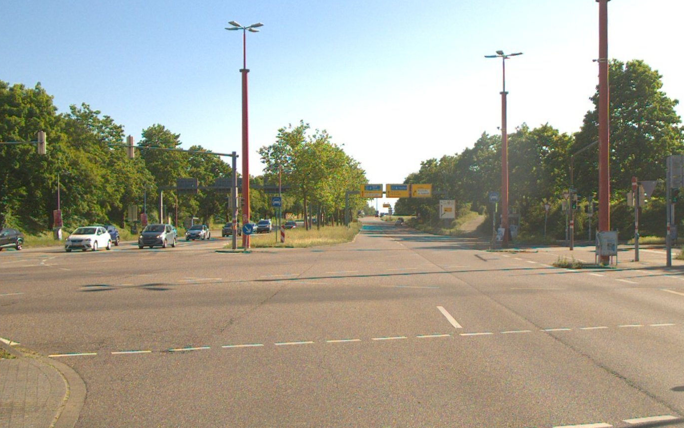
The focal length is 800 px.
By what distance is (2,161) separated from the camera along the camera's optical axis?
205ft

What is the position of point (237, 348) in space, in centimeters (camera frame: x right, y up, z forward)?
(-133, -163, 1028)

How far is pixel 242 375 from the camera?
845 cm

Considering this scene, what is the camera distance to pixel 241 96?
48.1m

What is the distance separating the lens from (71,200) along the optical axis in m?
75.9

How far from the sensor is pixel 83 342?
10.8 m

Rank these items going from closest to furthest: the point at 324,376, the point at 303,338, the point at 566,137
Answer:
1. the point at 324,376
2. the point at 303,338
3. the point at 566,137

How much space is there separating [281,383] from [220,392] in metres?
0.68

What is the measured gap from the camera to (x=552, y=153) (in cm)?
7158

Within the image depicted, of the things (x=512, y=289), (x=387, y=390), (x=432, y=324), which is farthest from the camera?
(x=512, y=289)

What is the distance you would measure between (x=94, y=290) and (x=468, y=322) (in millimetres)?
9759

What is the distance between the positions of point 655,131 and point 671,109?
3.67 m

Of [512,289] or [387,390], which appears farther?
[512,289]

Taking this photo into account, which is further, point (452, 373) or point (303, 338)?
point (303, 338)

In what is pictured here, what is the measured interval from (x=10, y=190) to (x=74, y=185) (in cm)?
695

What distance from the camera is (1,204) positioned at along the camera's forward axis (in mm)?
67663

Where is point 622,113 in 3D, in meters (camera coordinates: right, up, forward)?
(22.62, 7.66, 64.10)

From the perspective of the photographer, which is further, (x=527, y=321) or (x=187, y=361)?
(x=527, y=321)

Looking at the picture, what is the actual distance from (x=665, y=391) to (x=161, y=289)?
44.1ft

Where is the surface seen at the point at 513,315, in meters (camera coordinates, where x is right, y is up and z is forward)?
(2.98, -1.67, 13.84)

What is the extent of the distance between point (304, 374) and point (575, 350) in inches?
148

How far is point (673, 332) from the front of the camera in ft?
38.5

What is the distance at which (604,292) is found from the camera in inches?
725
